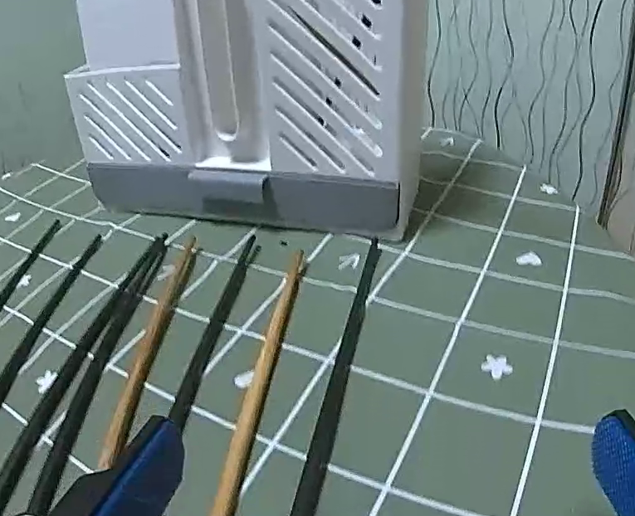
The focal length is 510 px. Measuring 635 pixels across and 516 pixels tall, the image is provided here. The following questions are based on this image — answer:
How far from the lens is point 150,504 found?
0.300 feet

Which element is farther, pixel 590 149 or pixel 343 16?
pixel 590 149

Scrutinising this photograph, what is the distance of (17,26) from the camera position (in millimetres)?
706

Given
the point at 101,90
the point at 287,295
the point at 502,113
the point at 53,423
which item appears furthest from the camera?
the point at 502,113

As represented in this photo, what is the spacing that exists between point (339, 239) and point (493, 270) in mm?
95

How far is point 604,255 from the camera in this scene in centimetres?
28.1

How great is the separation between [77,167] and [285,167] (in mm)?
263

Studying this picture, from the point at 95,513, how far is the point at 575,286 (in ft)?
0.86

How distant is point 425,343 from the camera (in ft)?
0.77

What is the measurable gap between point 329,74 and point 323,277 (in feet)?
0.36

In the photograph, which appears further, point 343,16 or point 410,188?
point 410,188

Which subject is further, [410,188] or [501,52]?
[501,52]

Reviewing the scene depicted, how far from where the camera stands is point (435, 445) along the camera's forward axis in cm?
18.6

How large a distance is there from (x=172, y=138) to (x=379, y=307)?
0.17 meters

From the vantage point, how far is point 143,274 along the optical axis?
292mm

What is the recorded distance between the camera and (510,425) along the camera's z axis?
18.9 cm

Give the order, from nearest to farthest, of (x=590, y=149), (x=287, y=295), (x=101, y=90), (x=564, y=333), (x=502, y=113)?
(x=564, y=333) → (x=287, y=295) → (x=101, y=90) → (x=590, y=149) → (x=502, y=113)

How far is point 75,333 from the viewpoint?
25.6cm

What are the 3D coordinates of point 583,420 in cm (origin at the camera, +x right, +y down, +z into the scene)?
(10.8, 6.7, 18.2)

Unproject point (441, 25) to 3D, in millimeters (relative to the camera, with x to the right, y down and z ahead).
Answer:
(151, -303, 598)

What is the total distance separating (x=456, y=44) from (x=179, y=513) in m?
0.61

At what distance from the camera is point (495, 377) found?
0.21 metres

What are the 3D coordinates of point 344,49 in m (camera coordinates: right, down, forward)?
(0.011, -0.108, 0.249)
